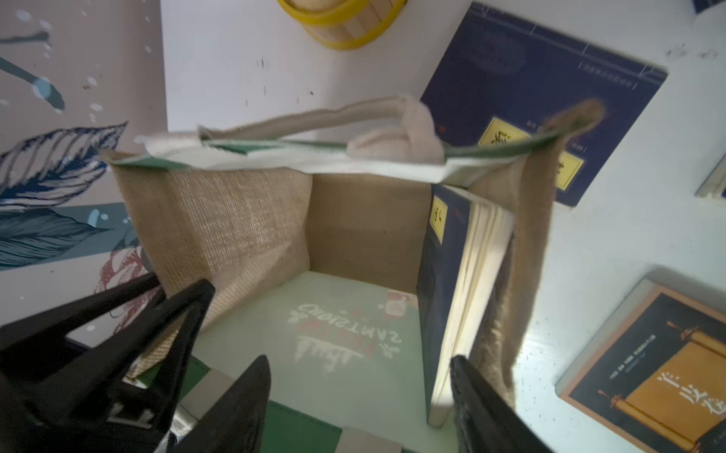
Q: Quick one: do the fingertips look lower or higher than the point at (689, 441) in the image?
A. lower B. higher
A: B
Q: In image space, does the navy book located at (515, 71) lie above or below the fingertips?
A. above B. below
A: A
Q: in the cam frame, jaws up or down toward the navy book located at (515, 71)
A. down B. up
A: B
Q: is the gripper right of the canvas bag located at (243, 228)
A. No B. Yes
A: B
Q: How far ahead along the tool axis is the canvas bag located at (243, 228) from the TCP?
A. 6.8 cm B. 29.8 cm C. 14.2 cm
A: C
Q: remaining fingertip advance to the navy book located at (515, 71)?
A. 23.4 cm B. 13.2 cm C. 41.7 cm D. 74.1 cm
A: A
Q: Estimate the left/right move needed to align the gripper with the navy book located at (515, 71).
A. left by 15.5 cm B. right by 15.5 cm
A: B
